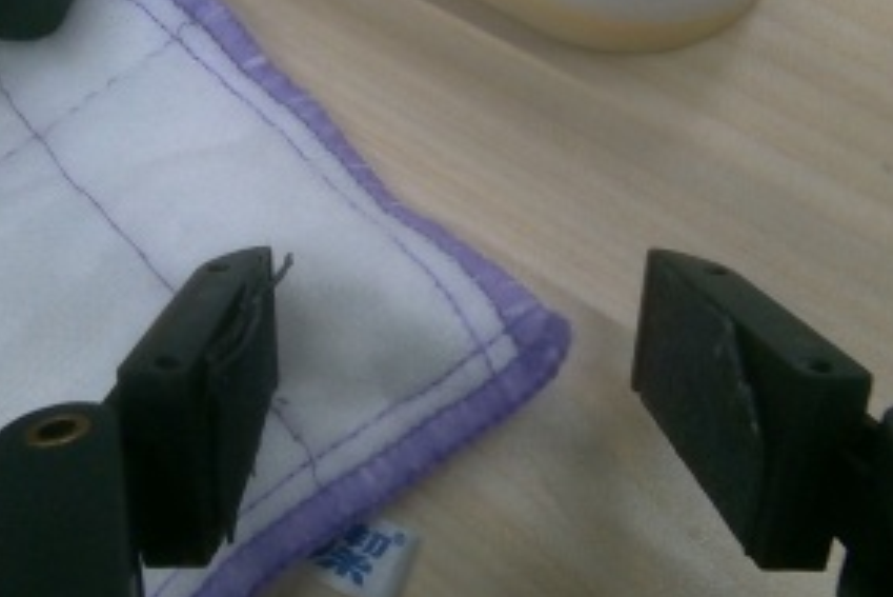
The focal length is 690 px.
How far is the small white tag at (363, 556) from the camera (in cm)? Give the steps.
Actual size ≈ 1.2 cm
Edge pixels: (335, 542), (406, 577)
Apparent size = √((406 - 335)² + (577 - 542)²) = 79 px
Depth = focal length · actual size / apparent size = 690 · 1.2 / 79 = 10.5 cm
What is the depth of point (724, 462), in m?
0.075
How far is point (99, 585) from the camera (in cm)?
4.8
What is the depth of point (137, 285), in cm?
10.2
